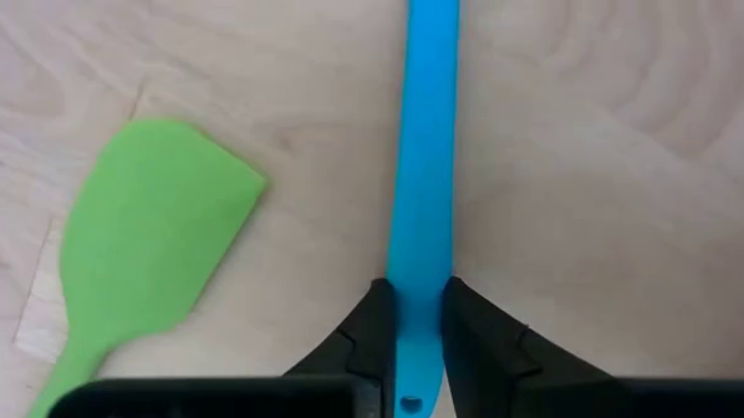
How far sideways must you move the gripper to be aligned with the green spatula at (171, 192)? 61 mm to the left, roughly.
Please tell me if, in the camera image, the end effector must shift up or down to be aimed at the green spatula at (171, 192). The answer is up.
